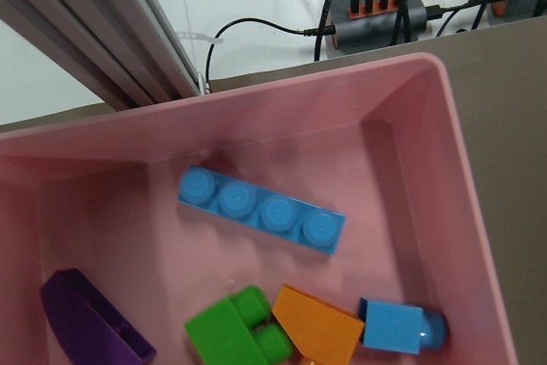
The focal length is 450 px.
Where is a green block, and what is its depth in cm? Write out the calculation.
Location: (238, 354)
Edges: (204, 364), (272, 323)
Span in pixels = √((272 - 204)² + (364 - 323)²) = 79 px
Real span ≈ 5.5 cm
Distance = focal length · real span / span in pixels = 450 · 5.5 / 79 = 31.3 cm
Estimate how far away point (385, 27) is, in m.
0.461
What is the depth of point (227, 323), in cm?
31.9
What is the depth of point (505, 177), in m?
0.351
